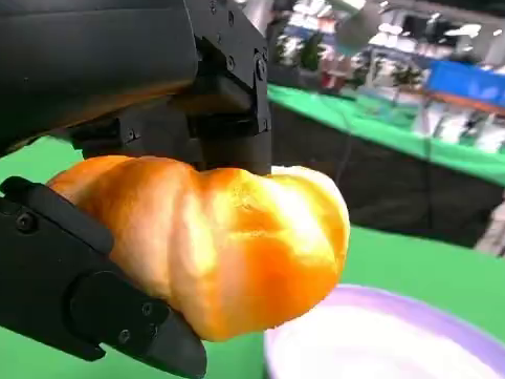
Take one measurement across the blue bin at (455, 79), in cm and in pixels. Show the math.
Physical span ≈ 6.7 cm
Edges: (478, 100), (485, 70)
Apparent span = √((485 - 478)² + (100 - 70)²) = 31 px
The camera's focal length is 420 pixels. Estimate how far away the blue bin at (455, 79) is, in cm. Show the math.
Distance from the camera = focal length × physical span / apparent span = 420 × 6.7 / 31 = 90.8 cm
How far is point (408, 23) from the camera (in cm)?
564.9
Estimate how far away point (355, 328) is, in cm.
31.6
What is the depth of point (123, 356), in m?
0.255
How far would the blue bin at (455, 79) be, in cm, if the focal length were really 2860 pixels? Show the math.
Distance from the camera = focal length × physical span / apparent span = 2860 × 6.7 / 31 = 618.1 cm
